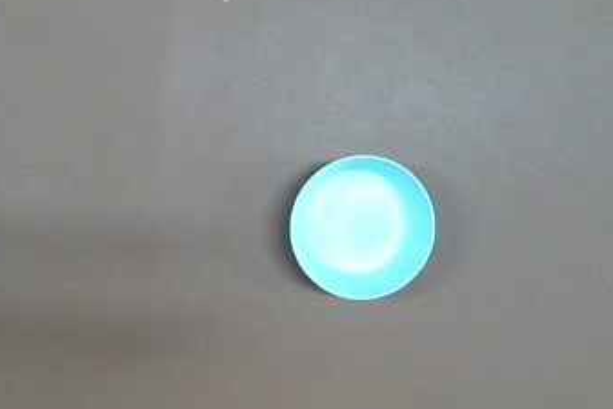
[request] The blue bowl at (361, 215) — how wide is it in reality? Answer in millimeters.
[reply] 120 millimeters.
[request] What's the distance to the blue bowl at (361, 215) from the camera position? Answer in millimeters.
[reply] 610 millimeters.
